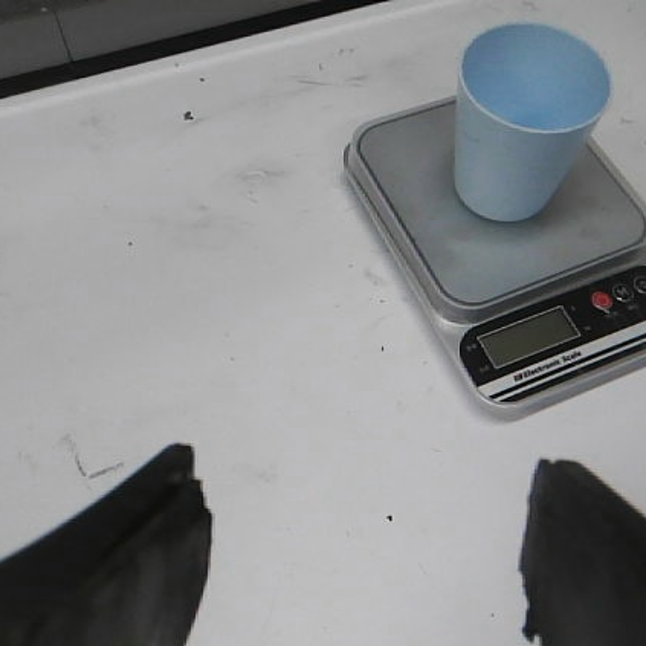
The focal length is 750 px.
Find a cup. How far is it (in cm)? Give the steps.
Position in the image: (532, 92)
Edge pixels: (459, 88), (578, 153)
Size in pixels = √((578 − 459)² + (153 − 88)²) = 136 px
True size ≈ 6.8 cm
Distance = focal length × true size / size in pixels = 750 × 6.8 / 136 = 37.5 cm
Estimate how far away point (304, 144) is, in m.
0.50
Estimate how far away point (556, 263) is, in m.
0.41
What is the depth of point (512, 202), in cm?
40.3
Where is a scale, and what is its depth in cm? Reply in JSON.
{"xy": [550, 304], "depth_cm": 41.7}
